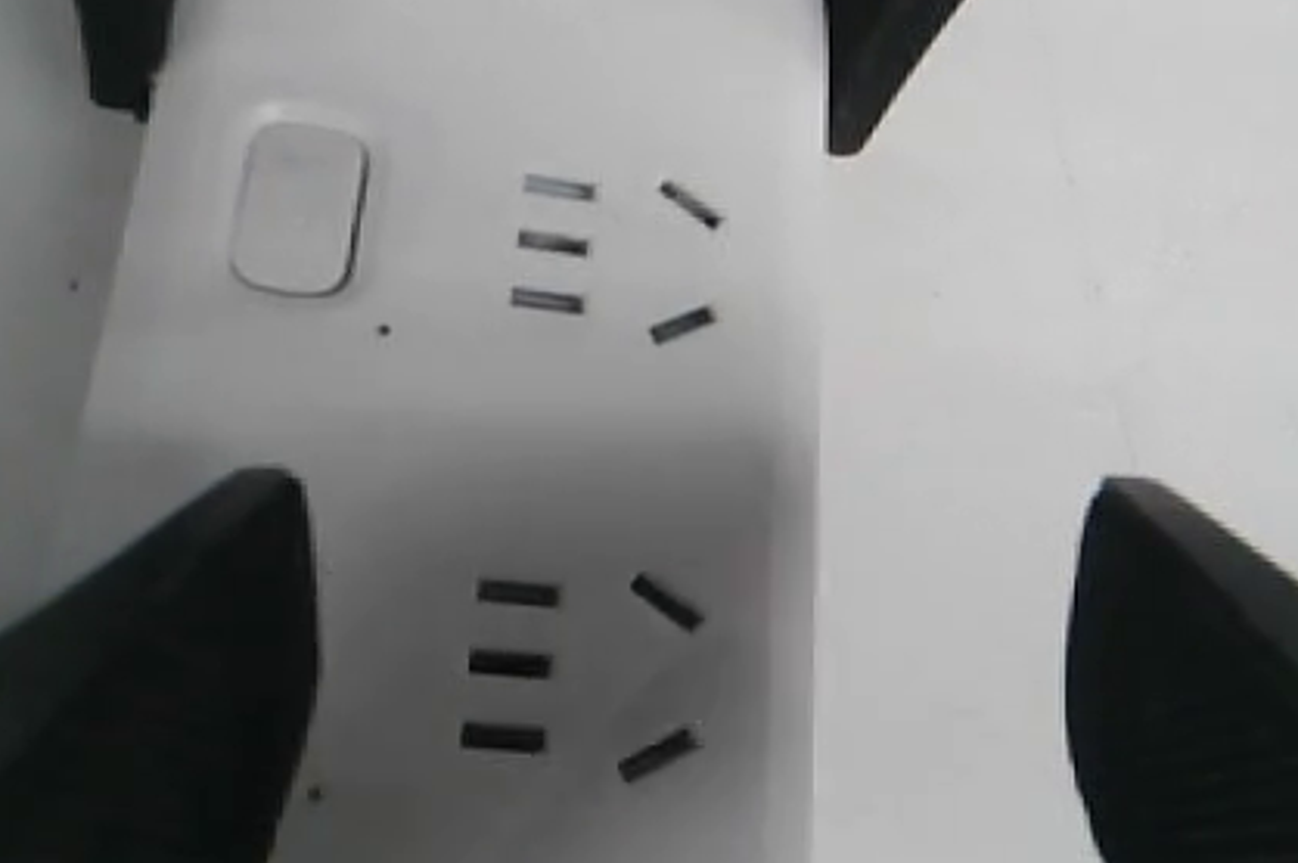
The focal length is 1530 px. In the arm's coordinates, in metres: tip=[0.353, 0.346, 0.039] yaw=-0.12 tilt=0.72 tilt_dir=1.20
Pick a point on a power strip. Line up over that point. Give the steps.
Power strip: at (470, 253)
Spot straight below the gripper: (637, 676)
Gap right in the image ≈ -0.018 m
Gap up in the image ≈ 0.040 m
Image right, in the arm's axes = (cos(yaw), sin(yaw)) = (cos(-0.12), sin(-0.12)) = (0.993, -0.120)
Image up, in the arm's axes = (-sin(yaw), cos(yaw)) = (0.120, 0.993)
Move = gap right × image right + gap up × image up = -0.018 × (0.993, -0.120) + 0.040 × (0.120, 0.993) = (-0.013, 0.042) m
Goal = tip + move = (0.353, 0.346) + (-0.013, 0.042) = (0.340, 0.388) m
Length of the move = √((-0.013)² + 0.042²) = 0.044 m
Lined up before the move (within 0.02 m)? 0.044 ≥ 0.02, so no
